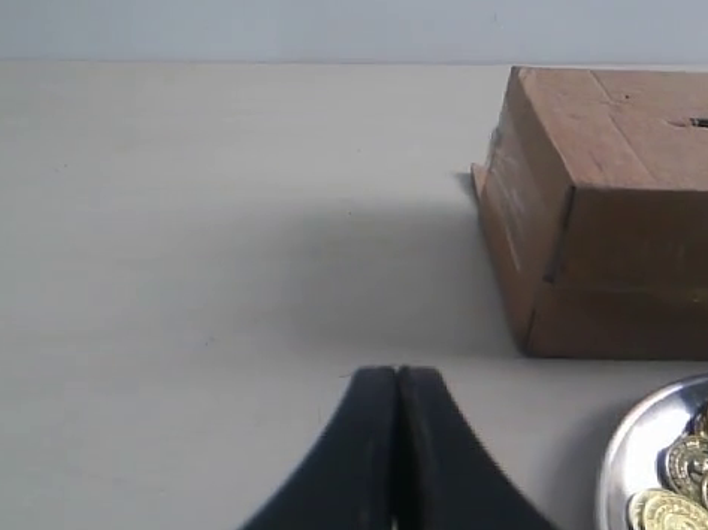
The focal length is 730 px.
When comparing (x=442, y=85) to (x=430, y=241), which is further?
(x=442, y=85)

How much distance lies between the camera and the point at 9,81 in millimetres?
595

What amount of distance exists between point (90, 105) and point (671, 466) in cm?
47.1

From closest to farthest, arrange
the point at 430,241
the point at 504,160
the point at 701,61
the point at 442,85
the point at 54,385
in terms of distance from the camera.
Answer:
the point at 54,385 → the point at 504,160 → the point at 430,241 → the point at 442,85 → the point at 701,61

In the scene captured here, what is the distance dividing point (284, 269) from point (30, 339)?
5.16 inches

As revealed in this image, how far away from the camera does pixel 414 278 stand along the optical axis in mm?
420

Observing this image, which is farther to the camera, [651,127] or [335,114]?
[335,114]

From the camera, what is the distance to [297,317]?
391 millimetres

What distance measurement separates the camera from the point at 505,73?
65.4 centimetres

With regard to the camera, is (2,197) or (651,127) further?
(2,197)

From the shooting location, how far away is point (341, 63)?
2.158 feet

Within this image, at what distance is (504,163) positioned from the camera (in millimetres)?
415

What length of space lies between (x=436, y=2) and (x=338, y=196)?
0.251 m

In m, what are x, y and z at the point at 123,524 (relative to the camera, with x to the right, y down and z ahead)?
(-0.088, 0.099, 0.296)

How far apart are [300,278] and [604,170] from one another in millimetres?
177

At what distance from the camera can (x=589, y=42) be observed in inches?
26.47

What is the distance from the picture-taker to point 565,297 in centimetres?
34.6

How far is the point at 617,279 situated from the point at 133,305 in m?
0.244

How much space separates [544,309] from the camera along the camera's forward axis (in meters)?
0.351

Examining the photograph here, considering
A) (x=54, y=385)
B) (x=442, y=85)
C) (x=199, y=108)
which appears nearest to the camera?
(x=54, y=385)

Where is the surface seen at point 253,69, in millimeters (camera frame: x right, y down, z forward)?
(-87, -170, 637)

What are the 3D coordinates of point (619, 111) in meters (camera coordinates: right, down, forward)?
(0.137, -0.080, 0.371)

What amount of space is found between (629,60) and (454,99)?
20.5 cm
